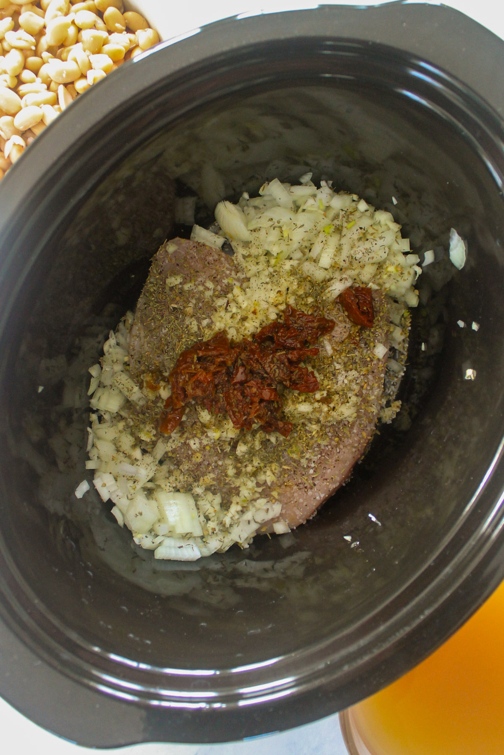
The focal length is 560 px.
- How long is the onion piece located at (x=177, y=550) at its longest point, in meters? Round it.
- approximately 0.02 meters
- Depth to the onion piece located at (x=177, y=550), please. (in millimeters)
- approximately 266 millimeters
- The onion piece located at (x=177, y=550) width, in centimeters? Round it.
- approximately 1 centimeter
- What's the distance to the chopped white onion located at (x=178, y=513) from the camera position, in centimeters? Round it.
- approximately 27 centimeters
